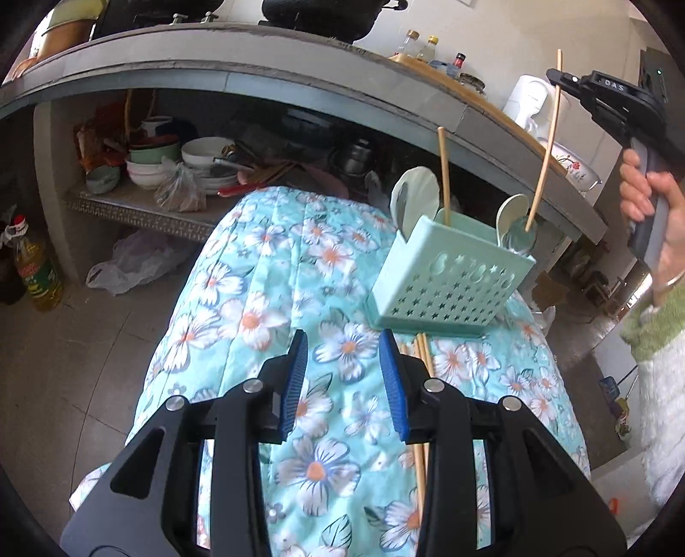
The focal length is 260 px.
farther from camera (pixel <434, 233> vs pixel <192, 472>)	pixel <434, 233>
pixel <376, 418> depth	212 mm
greater camera distance (pixel <168, 361>, pixel <565, 292>)	pixel <565, 292>
viewer distance to pixel <418, 164>	852 mm
distance camera to pixel <436, 232>	223 mm
